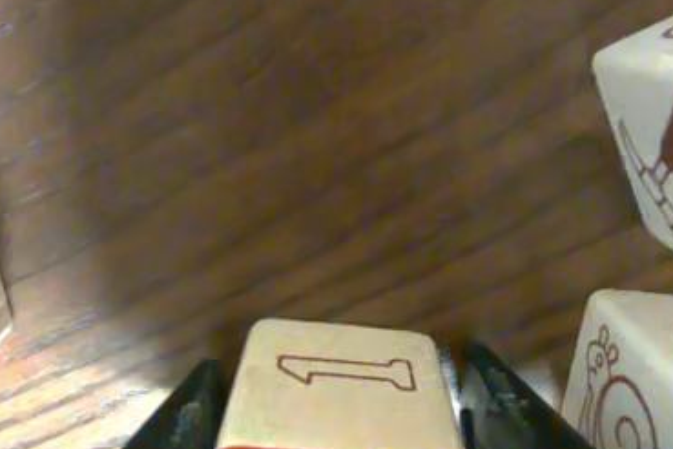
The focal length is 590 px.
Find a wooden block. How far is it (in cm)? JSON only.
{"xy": [340, 448], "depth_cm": 7.1}
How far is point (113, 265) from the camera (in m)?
0.09
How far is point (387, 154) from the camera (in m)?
0.09
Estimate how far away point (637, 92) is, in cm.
7.1
